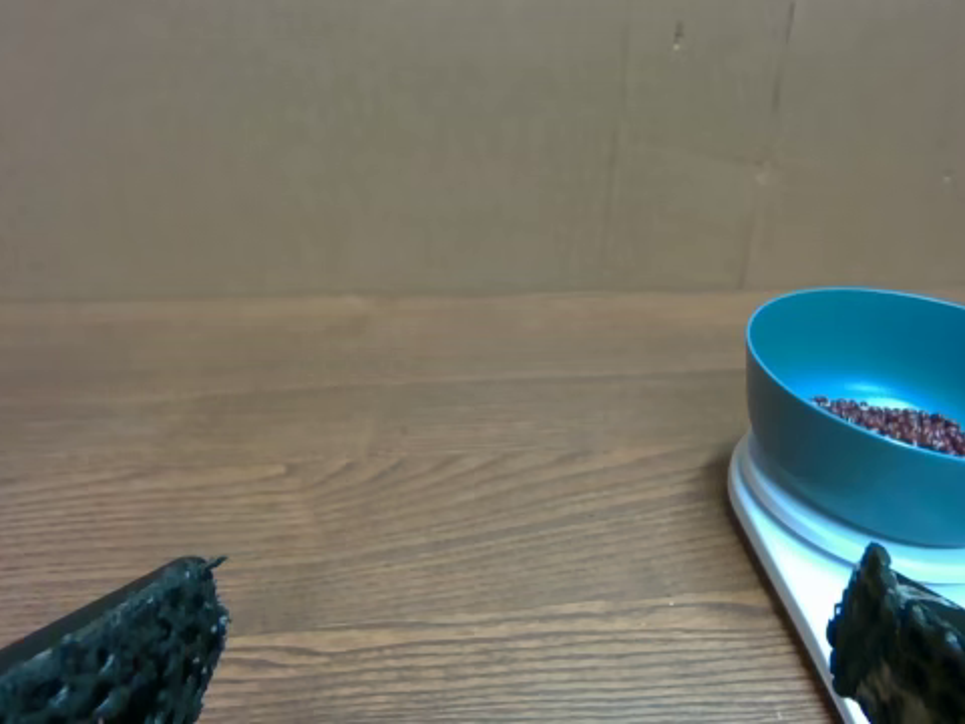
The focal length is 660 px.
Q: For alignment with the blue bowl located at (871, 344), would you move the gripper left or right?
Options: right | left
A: right
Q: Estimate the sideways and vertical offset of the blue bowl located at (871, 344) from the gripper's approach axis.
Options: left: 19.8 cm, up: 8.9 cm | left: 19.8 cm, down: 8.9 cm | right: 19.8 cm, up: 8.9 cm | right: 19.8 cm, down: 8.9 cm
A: right: 19.8 cm, down: 8.9 cm
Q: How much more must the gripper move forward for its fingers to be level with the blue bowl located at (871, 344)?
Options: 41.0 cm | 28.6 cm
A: 28.6 cm
